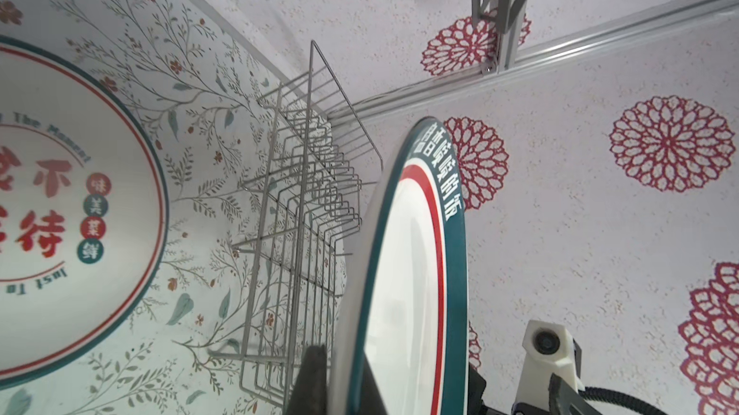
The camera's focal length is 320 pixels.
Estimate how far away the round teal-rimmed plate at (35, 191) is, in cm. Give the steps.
True size ~ 21.5 cm
Edges: (36, 47), (36, 377)
Size in pixels = 377 - 47 = 330 px
Depth = focal length * true size / size in pixels = 320 * 21.5 / 330 = 20.8 cm
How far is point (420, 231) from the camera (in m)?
0.195
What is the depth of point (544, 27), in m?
0.622
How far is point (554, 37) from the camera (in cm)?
65.0
